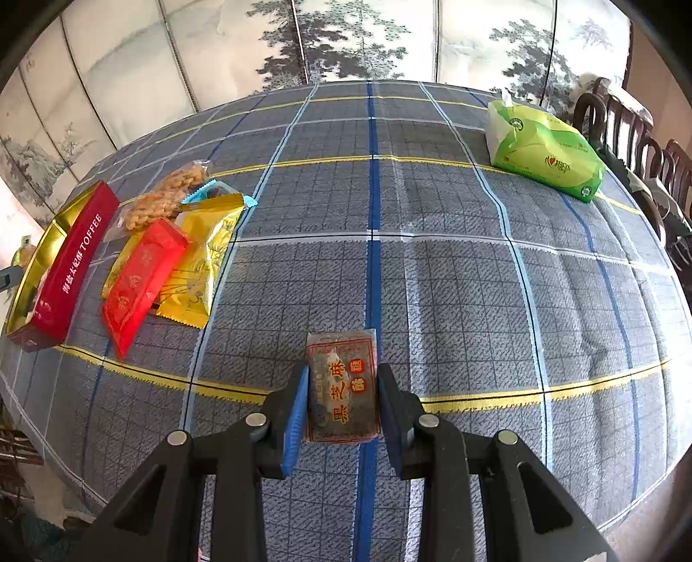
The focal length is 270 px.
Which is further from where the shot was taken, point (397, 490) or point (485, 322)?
point (485, 322)

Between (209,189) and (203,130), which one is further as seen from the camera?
(203,130)

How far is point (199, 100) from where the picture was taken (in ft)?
2.458

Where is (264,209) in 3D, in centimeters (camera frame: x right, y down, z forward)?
(-6.4, -7.4, 20.6)

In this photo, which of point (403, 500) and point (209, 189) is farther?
point (209, 189)

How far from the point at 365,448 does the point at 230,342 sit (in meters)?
0.097

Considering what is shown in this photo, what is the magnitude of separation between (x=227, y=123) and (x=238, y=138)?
0.101 meters

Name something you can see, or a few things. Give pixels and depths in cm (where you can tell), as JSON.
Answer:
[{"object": "red packet", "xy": [138, 276], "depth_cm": 15.6}, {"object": "dark sesame cake packet", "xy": [343, 389], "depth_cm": 10.9}, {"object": "checked tablecloth", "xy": [432, 259], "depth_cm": 16.3}, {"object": "green tissue pack", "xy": [545, 151], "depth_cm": 17.2}, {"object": "painted folding screen", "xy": [346, 39]}]

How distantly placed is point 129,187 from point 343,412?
448mm

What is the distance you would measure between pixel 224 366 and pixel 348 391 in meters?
0.078

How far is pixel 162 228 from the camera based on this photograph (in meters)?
0.166

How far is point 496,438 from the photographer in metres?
0.063

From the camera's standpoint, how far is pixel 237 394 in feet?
0.434

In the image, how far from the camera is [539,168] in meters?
0.186

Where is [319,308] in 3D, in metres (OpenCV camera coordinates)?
(-0.012, 0.006, 0.154)

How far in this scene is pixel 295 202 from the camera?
8.12 inches

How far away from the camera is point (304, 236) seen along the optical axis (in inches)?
7.26

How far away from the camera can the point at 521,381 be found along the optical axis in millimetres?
119
